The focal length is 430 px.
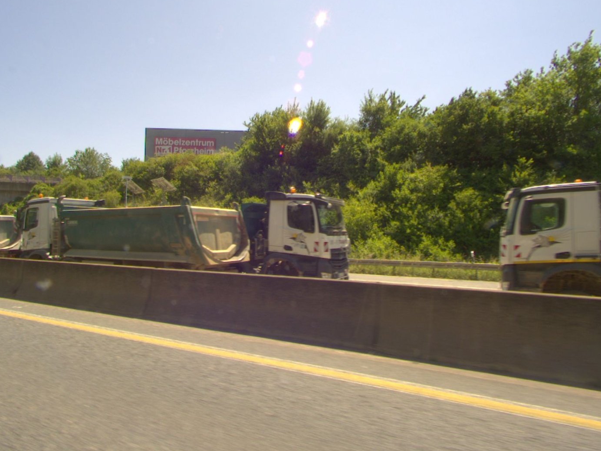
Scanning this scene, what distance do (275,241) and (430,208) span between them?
17.3m

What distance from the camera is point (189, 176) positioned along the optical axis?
46860mm

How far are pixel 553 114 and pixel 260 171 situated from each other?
25507 millimetres

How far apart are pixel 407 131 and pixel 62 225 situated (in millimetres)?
26411

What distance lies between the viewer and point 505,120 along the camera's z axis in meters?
28.7

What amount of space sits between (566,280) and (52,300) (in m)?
11.6

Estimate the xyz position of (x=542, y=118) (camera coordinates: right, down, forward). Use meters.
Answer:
(14.78, -6.32, 27.81)

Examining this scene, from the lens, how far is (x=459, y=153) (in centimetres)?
3119

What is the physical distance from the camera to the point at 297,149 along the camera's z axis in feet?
129

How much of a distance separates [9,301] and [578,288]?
1275cm

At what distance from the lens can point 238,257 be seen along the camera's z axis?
12.5m

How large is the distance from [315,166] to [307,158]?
41.1 inches

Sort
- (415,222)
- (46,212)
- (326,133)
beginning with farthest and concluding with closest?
(326,133) > (415,222) > (46,212)

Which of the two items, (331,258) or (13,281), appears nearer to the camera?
(13,281)

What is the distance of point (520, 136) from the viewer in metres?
30.3

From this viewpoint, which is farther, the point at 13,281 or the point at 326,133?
the point at 326,133

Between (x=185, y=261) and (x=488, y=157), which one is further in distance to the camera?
(x=488, y=157)

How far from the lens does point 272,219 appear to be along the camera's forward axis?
43.1ft

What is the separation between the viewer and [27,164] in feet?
244

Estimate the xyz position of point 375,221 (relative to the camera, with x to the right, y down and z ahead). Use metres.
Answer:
(4.94, -0.26, 29.25)

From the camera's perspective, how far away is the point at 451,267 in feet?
73.1

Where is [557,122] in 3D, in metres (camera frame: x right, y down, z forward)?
(15.86, -6.16, 28.16)

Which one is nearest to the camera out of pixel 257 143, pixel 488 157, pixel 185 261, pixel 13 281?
pixel 13 281
